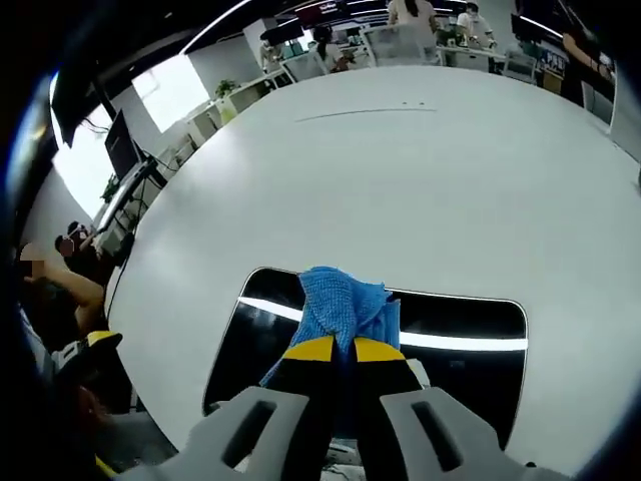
Input: I'm trying to tell which is farther from the camera, the spot at pixel (456, 246) or the spot at pixel (287, 391).
Output: the spot at pixel (456, 246)
Input: Quick one: depth of the spot at pixel (200, 363)?
Output: approx. 0.149 metres
Input: From this vantage point, how far off is the spot at pixel (197, 145)?
Output: approx. 3.544 metres
